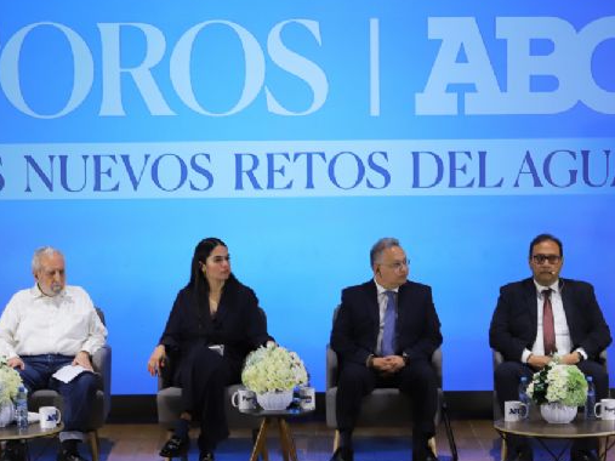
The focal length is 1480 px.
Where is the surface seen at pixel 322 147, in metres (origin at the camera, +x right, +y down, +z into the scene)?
(0.08, -0.45, 7.97)

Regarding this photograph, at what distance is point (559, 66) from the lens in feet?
26.1

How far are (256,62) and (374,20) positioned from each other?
67cm

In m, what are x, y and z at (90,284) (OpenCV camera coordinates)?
(-1.17, 0.29, 8.01)

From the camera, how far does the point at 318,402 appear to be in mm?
8068

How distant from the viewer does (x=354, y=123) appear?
796 cm

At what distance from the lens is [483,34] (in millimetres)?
7940

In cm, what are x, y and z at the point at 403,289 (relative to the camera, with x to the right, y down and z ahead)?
(46, 28, 719)

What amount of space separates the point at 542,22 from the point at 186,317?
251 centimetres

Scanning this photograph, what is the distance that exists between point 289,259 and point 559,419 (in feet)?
6.96

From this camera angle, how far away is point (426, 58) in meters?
7.95

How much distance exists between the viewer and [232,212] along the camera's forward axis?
799 cm

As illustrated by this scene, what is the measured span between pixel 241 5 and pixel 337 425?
2.40 m

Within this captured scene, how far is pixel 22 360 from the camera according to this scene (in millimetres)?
7141

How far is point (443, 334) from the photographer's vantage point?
8.11 meters

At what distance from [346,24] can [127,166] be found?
1398 millimetres

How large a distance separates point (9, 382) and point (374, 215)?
7.98ft

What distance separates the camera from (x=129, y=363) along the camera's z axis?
317 inches
